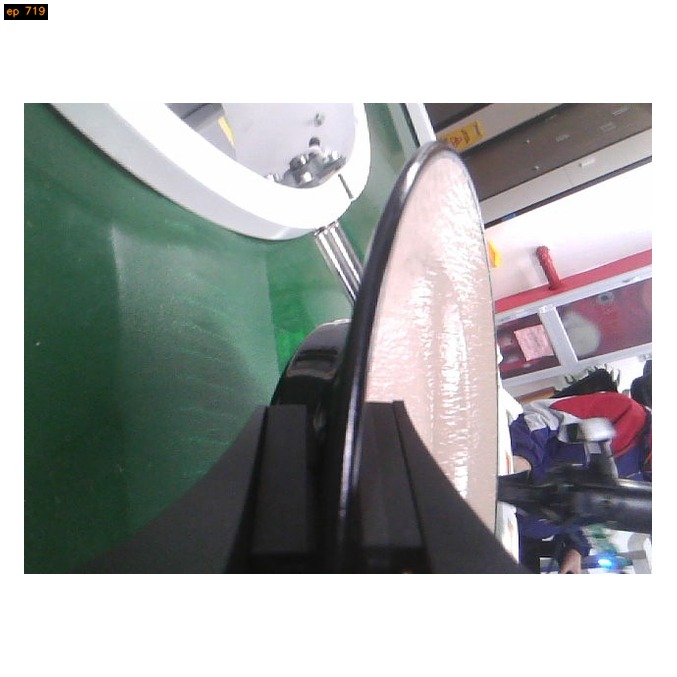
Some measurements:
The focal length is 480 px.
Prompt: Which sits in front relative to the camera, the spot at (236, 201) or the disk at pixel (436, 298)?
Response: disk at pixel (436, 298)

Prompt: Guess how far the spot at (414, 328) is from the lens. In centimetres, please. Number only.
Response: 19.6

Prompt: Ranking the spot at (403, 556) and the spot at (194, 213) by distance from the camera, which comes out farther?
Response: spot at (194, 213)

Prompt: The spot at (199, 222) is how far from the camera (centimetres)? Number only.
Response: 37.9

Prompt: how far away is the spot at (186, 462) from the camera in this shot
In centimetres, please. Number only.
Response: 30.2

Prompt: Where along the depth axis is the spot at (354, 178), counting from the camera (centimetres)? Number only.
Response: 59.1

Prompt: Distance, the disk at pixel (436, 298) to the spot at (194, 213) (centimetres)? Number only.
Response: 23.0

